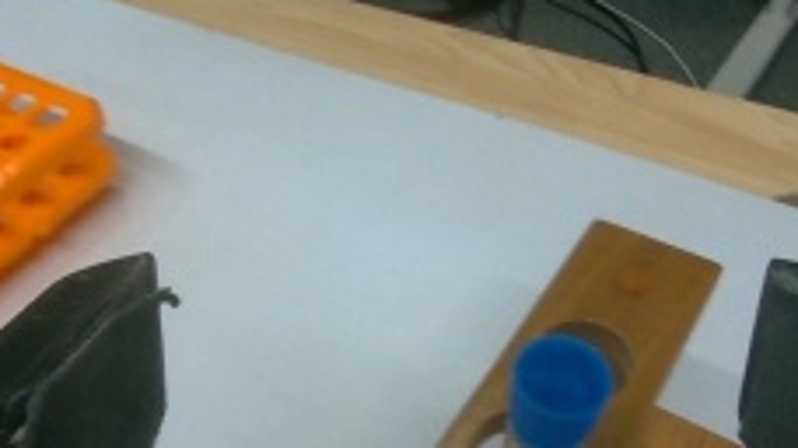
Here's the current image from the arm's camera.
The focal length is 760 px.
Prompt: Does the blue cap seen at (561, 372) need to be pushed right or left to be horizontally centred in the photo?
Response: left

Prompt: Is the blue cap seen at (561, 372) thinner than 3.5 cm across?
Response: Yep

